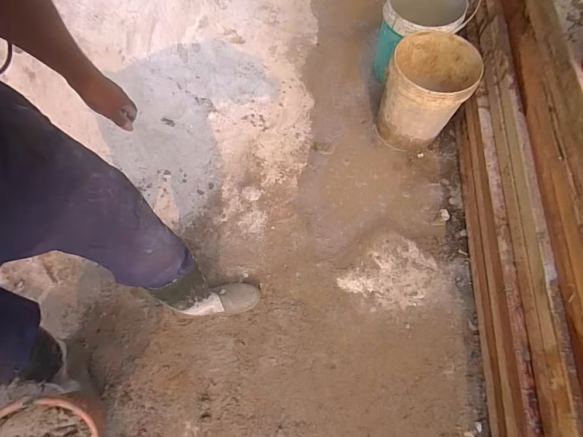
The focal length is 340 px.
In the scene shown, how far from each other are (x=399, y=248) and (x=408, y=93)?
1.895 feet

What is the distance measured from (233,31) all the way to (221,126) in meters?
0.532

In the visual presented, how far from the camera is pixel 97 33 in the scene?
4.214 feet

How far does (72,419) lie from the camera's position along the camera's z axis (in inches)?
28.85

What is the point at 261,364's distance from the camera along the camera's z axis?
3.575 ft

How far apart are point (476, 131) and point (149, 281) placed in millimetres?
1254

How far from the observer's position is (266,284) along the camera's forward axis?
1215mm

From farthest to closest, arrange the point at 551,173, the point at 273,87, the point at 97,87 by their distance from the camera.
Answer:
1. the point at 273,87
2. the point at 551,173
3. the point at 97,87

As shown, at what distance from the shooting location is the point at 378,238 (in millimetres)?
1301

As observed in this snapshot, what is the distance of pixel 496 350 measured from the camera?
1.050 meters

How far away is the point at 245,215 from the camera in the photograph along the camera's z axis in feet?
4.309

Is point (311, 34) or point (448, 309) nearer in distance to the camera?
point (448, 309)

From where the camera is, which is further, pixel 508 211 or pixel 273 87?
pixel 273 87

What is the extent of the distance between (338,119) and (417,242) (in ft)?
2.242

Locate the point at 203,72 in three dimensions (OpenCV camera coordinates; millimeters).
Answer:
(-397, -659, 1516)

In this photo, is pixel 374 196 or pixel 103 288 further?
pixel 374 196

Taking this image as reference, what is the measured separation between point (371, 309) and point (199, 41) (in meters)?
1.371

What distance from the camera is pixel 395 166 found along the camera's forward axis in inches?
58.76

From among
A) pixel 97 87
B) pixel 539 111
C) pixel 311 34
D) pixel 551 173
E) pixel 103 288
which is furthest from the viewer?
pixel 311 34

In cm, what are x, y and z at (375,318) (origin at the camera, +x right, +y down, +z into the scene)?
(28.8, 34.3, 116.0)

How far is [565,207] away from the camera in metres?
0.905

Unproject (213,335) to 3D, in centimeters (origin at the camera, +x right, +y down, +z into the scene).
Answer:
(-26.3, 39.2, 113.2)

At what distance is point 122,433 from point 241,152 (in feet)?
3.497
